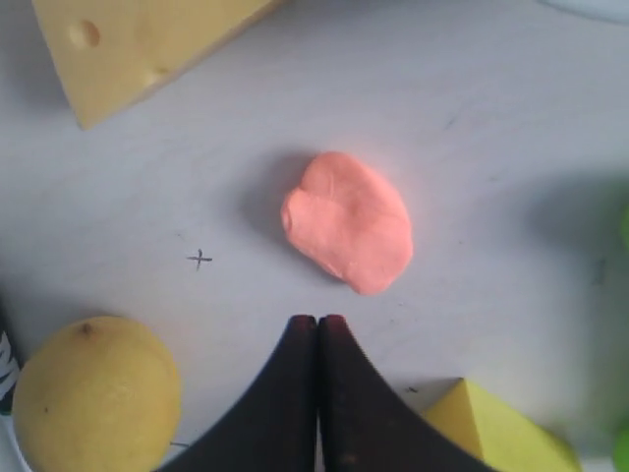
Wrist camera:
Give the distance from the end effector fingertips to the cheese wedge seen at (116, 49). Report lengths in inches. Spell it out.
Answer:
four inches
